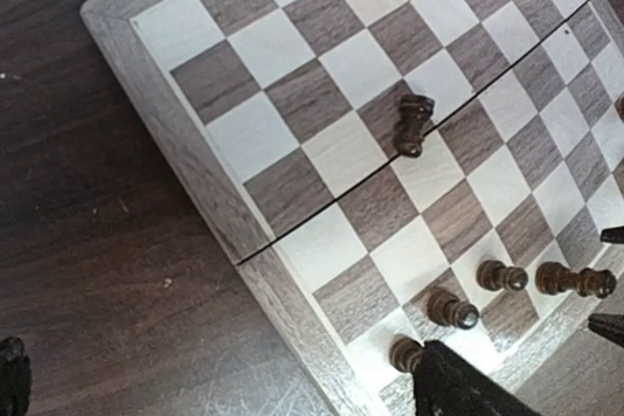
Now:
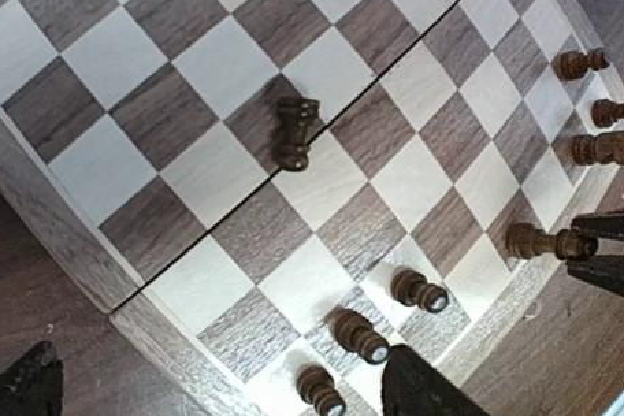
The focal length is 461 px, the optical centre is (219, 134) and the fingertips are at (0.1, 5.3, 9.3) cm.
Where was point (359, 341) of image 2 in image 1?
[452, 309]
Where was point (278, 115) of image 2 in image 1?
[400, 111]
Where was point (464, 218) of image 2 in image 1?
[539, 222]
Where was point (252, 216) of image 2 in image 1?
[371, 192]
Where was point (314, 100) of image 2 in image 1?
[430, 99]
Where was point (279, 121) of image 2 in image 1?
[401, 116]
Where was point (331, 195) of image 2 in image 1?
[436, 183]
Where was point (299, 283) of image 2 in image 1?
[403, 257]
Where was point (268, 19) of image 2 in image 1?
[395, 36]
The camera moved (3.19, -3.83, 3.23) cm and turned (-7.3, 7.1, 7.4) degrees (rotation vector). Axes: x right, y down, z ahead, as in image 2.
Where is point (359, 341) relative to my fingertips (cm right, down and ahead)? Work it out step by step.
In image 1: (452, 309)
Lens distortion: large, but it has little effect on this depth
Without the rotation = (452, 309) rotated by (7.3, -7.1, -7.4) degrees = (393, 213)
Shift in y = 213 - 341 = -128 px
Pixels from centre = 213 - 134 = 79 px
Depth = (focal length × move down - pixels from centre × move ahead) / shift = (461 × (-3.83) - 79 × 3.23) / (-128) = (-1765.63 - 255.17) / (-128) = -2020.8 / (-128) = 15.8 cm
Right of the camera ≈ 5.3 cm
Down from the camera ≈ 7.9 cm
From the fingertips = (right, down, depth) - fingertips = (5.3, 7.9, 15.8) - (0.1, 5.3, 9.3) = (5.2, 2.6, 6.5) cm
Between the fingers? no
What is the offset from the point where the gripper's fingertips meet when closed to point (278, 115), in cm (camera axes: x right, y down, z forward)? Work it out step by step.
In image 1: (400, 111)
Lens distortion: small
Without the rotation = (400, 111) rotated by (7.3, -7.1, -7.4) degrees = (331, 34)
Shift in y = 34 - 115 = -81 px
Pixels from centre = 34 - 134 = -100 px
Depth = (focal length × move down - pixels from centre × move ahead) / shift = (461 × (-3.83) - (-100) × 3.23) / (-81) = (-1765.63 - (-323)) / (-81) = -1442.63 / (-81) = 17.8 cm
Right of the camera = (x - centre x) × depth / focal length = (278 - 219) × 17.8 / 461 = 2.3 cm
Down from the camera = (y - centre y) × depth / focal length = (115 - 134) × 17.8 / 461 = -0.7 cm
From the fingertips = (right, down, depth) - fingertips = (2.3, -0.7, 17.8) - (0.1, 5.3, 9.3) = (2.2, -6.0, 8.5) cm
Between the fingers? no
